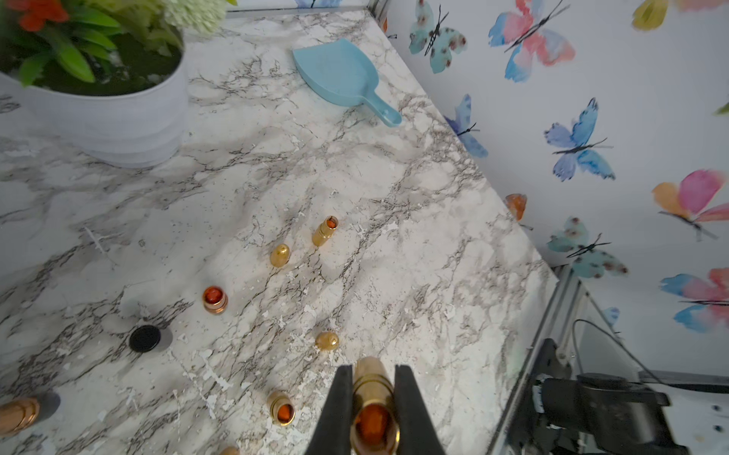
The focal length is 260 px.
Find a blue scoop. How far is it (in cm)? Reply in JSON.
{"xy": [335, 67], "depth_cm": 44.6}
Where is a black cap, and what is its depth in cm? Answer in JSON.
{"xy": [145, 337], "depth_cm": 19.9}
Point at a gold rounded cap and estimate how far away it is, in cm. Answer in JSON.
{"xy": [282, 253], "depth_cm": 27.8}
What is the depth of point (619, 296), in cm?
55.6
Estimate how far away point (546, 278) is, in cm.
54.9
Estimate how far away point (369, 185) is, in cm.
40.6
